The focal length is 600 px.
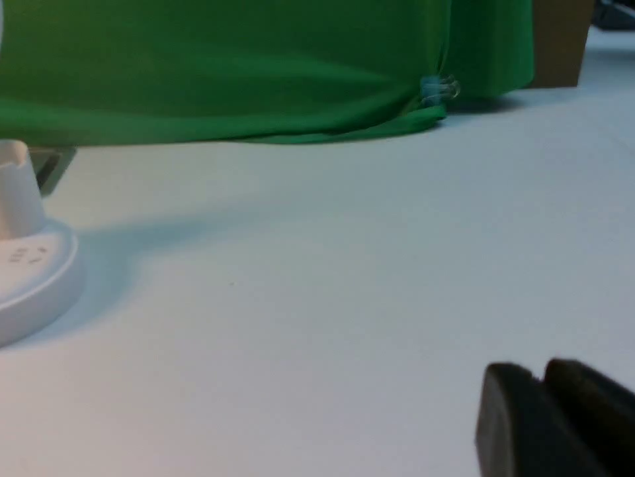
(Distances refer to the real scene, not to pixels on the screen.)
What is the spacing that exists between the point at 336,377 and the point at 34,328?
0.173m

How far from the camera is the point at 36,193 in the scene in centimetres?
36.8

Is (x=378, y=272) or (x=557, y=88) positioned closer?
(x=378, y=272)

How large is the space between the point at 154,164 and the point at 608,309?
0.387 meters

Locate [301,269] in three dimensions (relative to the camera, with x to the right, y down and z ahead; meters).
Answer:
(-0.010, 0.020, 0.384)

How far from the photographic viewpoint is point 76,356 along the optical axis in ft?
1.052

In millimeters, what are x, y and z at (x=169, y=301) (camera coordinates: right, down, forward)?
(-89, 38, 359)

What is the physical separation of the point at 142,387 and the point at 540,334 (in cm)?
20.9

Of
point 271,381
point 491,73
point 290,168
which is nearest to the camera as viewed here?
point 271,381

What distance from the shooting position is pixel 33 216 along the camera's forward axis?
0.366 meters

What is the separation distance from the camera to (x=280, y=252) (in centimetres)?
40.3

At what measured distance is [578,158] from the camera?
0.521 m

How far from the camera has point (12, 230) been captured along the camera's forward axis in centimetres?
35.9

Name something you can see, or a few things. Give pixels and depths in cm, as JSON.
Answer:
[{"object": "cardboard box", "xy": [559, 40], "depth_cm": 67.9}]

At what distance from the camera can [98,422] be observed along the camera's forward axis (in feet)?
0.917

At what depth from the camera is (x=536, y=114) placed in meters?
0.615

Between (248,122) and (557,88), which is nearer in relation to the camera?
(248,122)

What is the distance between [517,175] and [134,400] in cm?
35.1
